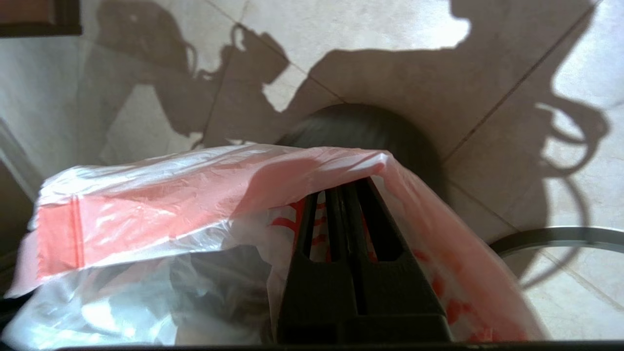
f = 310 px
- How far back from the lens is the point at [555, 88] (cm)? A rough figure will do. Number only.
= 29
- Could you estimate how far the point at [138, 93] is from the camera (cm)? A rough figure will do. Number only.
= 55
- Is the point at [582, 87] nearer to the camera than the point at [214, 118], or the other way round?
= point at [582, 87]
- distance from camera to the point at [202, 25] (cm)? A rough figure will do. Number only.
= 44
- Report the depth value at the point at [455, 96]. (in cm) A rough figure will do. Number only.
= 33
- How far does the point at [214, 118] sit from the point at [412, 148] (cm)? A rough figure will do. Number only.
= 31
- Estimate the distance between the camera and the point at [412, 148]. (in cm) A rough figure will do. Number only.
= 34
